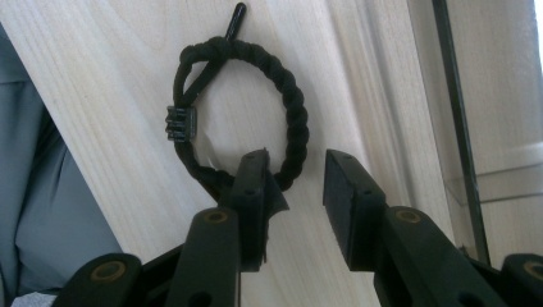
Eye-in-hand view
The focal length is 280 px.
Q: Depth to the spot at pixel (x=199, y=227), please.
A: approximately 6.6 centimeters
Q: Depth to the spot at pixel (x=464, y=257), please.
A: approximately 5.6 centimeters
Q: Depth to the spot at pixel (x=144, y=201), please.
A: approximately 13.5 centimeters
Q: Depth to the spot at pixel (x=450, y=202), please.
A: approximately 12.0 centimeters
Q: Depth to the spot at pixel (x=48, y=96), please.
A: approximately 12.5 centimeters
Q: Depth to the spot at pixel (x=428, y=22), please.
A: approximately 10.2 centimeters
